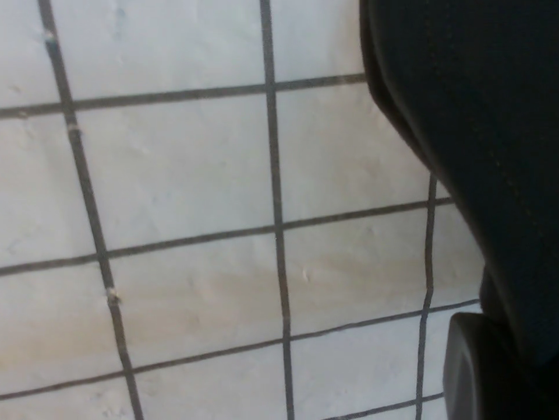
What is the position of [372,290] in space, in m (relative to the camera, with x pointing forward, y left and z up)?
(0.167, -0.030, -0.026)

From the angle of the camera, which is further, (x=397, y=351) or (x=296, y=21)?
(x=397, y=351)

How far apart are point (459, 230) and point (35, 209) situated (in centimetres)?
12.2

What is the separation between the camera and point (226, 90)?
13.1 cm

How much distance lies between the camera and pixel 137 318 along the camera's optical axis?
15.2 cm

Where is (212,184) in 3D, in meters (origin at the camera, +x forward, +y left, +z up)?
(0.140, 0.018, 0.007)

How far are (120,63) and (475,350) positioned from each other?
98 millimetres

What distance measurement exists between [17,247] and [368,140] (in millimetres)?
96

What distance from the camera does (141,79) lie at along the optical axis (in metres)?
0.126

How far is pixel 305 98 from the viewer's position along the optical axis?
13.6cm

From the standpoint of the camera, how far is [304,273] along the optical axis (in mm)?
158

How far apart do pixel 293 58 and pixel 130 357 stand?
0.097 metres

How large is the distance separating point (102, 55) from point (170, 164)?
30 mm

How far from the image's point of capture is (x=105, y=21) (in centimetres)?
11.9

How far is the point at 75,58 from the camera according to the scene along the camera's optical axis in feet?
0.396

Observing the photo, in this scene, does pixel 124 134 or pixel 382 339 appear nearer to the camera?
pixel 124 134

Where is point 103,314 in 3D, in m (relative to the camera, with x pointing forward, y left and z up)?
(0.149, 0.049, -0.029)

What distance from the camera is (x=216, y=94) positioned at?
0.131 m

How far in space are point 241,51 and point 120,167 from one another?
41mm

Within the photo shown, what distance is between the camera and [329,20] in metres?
0.130
